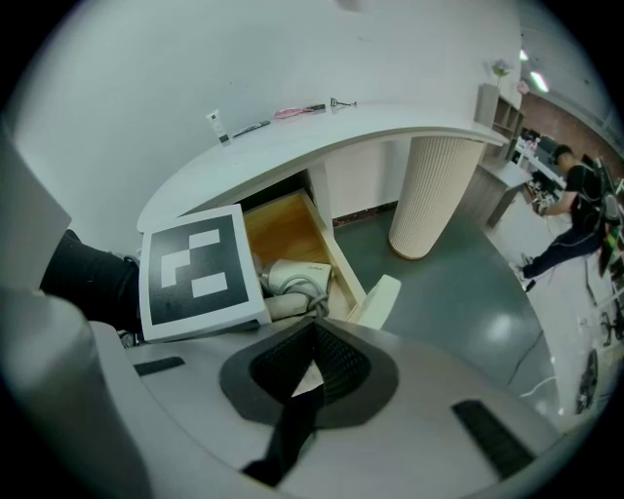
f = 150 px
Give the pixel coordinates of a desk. [322, 132]
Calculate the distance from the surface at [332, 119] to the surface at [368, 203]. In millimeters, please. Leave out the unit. 757
